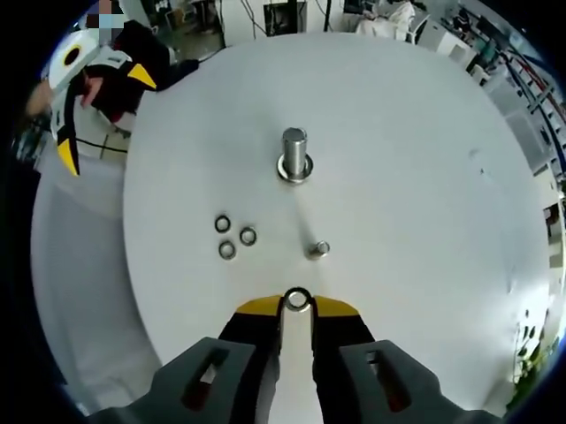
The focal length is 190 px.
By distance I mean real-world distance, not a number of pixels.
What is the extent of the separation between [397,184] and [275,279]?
174mm

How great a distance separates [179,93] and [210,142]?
0.578 feet

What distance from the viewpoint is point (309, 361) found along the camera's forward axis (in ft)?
0.49

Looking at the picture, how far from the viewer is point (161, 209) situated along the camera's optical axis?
0.19 meters

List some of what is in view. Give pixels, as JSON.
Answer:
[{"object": "small bolt", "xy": [318, 249]}]

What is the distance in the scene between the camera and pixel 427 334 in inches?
5.88

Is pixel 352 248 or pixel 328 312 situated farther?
pixel 352 248

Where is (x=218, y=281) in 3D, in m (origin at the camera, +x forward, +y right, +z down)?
(0.173, -0.071, 0.065)

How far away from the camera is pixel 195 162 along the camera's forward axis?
0.679 ft

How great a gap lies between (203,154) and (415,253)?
0.28 metres

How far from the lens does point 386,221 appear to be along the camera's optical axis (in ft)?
0.61

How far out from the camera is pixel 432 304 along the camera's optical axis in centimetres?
15.9

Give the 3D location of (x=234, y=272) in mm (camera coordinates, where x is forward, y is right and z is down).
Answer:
(175, -54, 55)

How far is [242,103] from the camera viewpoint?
229mm

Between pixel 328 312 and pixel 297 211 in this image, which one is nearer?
pixel 328 312

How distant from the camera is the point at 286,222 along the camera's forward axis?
187 millimetres

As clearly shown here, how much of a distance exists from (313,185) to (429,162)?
178mm

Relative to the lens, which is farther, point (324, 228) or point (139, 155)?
point (139, 155)
